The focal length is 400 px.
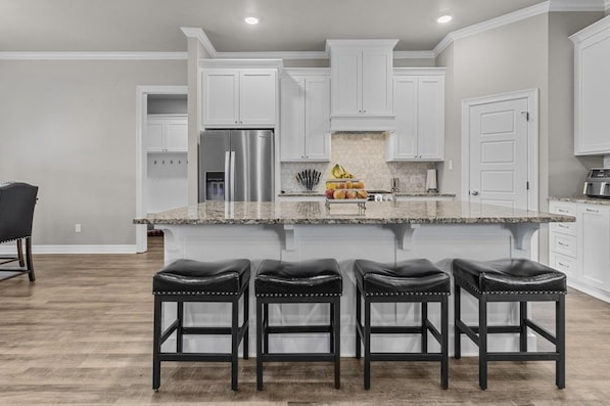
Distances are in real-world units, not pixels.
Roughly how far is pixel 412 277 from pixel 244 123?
3.59 metres

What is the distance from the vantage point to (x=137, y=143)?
578cm

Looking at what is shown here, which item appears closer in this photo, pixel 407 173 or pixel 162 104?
pixel 407 173

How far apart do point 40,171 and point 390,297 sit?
19.1 ft

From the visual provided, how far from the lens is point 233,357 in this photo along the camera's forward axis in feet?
6.30

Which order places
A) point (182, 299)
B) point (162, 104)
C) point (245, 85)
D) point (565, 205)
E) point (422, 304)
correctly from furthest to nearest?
point (162, 104) → point (245, 85) → point (565, 205) → point (422, 304) → point (182, 299)

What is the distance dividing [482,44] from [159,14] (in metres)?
3.70

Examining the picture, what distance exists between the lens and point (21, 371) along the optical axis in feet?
7.20

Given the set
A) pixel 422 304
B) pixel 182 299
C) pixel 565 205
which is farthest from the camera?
pixel 565 205

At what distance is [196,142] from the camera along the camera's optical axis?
4.87m

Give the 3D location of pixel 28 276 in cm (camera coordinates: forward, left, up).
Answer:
(443, 306, -81)

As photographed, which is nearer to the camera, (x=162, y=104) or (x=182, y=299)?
(x=182, y=299)

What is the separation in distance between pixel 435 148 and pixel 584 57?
1.88 m

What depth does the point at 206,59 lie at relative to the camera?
16.2 feet

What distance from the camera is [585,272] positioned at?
3.61 m

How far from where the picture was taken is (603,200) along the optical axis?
11.1 feet

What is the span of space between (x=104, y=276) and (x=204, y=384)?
2925mm

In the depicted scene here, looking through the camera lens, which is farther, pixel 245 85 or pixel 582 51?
pixel 245 85

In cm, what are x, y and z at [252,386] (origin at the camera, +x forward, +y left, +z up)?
(203, 26, -93)

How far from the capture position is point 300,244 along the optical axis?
2360 millimetres

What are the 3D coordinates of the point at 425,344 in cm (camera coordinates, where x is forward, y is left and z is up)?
(226, -68, -80)

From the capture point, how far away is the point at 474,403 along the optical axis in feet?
6.09

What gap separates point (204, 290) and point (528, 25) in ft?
14.5
